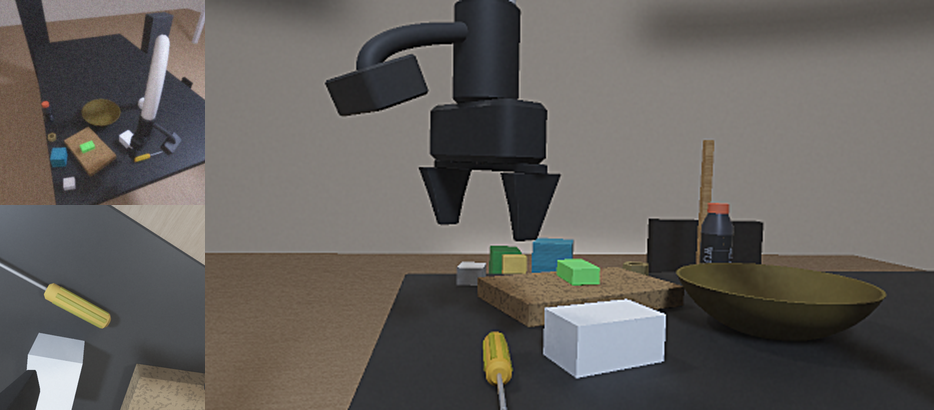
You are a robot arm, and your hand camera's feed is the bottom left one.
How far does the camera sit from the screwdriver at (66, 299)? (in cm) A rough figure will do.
About 17 cm from the camera.
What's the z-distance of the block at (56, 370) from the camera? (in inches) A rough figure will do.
I'd estimate 7 in.
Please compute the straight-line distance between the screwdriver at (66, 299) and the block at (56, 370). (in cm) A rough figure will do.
It comes to 7 cm.
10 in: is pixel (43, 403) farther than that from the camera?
no
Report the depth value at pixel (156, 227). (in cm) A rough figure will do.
Around 79 cm.
